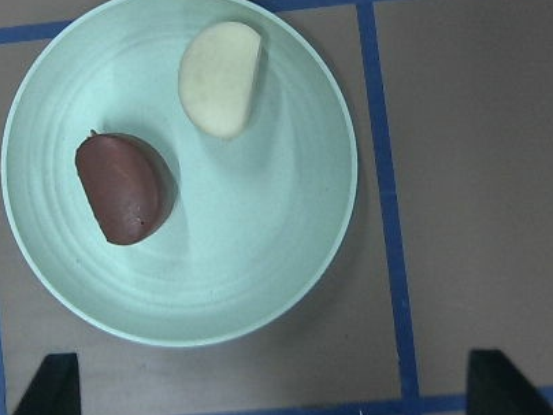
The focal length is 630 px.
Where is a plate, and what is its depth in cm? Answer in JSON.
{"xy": [253, 229], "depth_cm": 37.1}
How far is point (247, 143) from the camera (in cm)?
37.3
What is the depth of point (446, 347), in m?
0.365
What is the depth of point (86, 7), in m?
0.387
